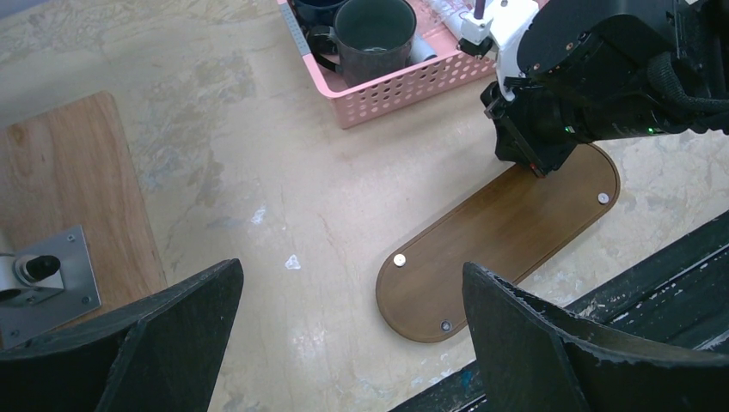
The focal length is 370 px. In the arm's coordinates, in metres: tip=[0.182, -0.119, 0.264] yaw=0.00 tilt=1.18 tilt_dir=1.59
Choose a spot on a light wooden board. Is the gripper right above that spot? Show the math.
Light wooden board: pixel (77, 189)
Spot straight below the gripper: (371, 311)
Error right in the image ≈ -0.346 m
Error up in the image ≈ 0.136 m
Image right, in the arm's axes = (cos(yaw), sin(yaw)) = (cos(0.00), sin(0.00)) = (1.000, 0.000)
Image up, in the arm's axes = (-sin(yaw), cos(yaw)) = (0.000, 1.000)
Move = error right × image right + error up × image up = -0.346 × (1.000, 0.000) + 0.136 × (0.000, 1.000) = (-0.346, 0.136) m
Goal = tip + move = (0.182, -0.119) + (-0.346, 0.136) = (-0.164, 0.017) m
Length of the move = √((-0.346)² + 0.136²) = 0.372 m
Lined up (within 0.02 m)? 0.372 ≥ 0.02, so no
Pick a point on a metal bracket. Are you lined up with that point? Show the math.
Metal bracket: pixel (43, 279)
Spot straight below the gripper: (371, 311)
Error right in the image ≈ -0.324 m
Error up in the image ≈ 0.026 m
Image right, in the arm's axes = (cos(yaw), sin(yaw)) = (cos(0.00), sin(0.00)) = (1.000, 0.000)
Image up, in the arm's axes = (-sin(yaw), cos(yaw)) = (0.000, 1.000)
Move = error right × image right + error up × image up = -0.324 × (1.000, 0.000) + 0.026 × (0.000, 1.000) = (-0.324, 0.026) m
Goal = tip + move = (0.182, -0.119) + (-0.324, 0.026) = (-0.142, -0.093) m
Length of the move = √((-0.324)² + 0.026²) = 0.325 m
Lined up (within 0.02 m)? 0.325 ≥ 0.02, so no
